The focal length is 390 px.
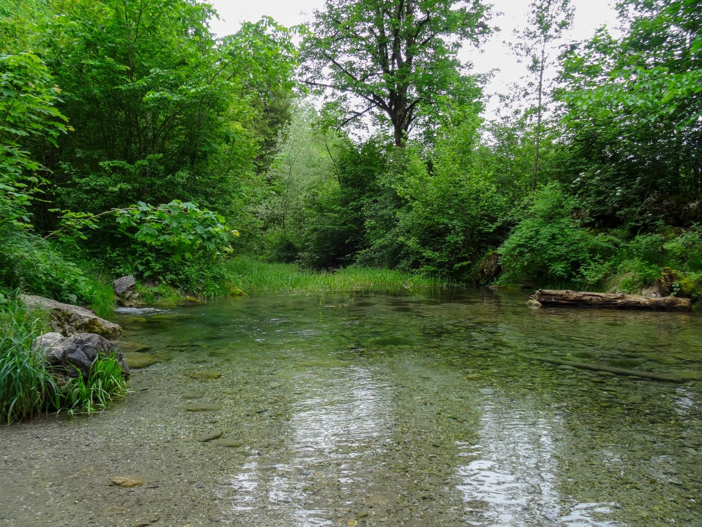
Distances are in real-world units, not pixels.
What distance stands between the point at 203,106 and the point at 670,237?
1314cm

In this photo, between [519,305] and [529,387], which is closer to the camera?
[529,387]

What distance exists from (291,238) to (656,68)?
70.5ft

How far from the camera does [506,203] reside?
15367mm

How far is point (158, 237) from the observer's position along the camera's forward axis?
16.0 feet

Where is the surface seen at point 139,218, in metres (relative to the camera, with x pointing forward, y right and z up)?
(4.88, -2.66, 0.56)

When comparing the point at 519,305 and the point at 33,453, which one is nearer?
the point at 33,453

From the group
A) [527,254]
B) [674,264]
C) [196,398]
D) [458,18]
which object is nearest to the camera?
[196,398]

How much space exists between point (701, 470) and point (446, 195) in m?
13.5

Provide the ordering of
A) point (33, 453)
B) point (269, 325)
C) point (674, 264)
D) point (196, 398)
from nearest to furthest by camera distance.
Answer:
point (33, 453) → point (196, 398) → point (269, 325) → point (674, 264)

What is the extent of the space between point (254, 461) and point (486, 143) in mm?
19399

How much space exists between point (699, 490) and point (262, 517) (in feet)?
8.55

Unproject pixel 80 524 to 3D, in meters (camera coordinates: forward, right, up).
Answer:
(2.01, -1.40, -1.35)

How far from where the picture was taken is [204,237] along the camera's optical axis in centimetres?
474

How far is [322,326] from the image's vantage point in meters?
7.51

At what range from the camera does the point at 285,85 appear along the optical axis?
11281 mm

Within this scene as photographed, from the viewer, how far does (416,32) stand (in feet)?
66.0

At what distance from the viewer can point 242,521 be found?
2.08 m

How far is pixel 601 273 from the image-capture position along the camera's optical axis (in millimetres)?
10734

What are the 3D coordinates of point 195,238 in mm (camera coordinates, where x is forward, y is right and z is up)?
(4719, -1894, 305)

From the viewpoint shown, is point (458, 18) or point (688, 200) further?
point (458, 18)

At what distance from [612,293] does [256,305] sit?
9.11m

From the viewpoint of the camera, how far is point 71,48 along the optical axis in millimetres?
9695
